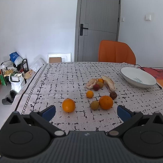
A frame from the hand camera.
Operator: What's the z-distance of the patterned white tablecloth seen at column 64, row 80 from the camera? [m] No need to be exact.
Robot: 0.39 metres.
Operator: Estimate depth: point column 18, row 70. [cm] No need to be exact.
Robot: Estimated at 159 centimetres.
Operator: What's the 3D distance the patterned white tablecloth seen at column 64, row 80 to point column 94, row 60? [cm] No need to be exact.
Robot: Roughly 159 centimetres.
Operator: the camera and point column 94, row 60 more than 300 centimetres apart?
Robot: no
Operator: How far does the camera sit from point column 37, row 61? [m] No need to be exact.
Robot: Depth: 1.56 metres.
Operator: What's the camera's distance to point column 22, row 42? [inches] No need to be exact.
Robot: Roughly 59 inches from the viewpoint.
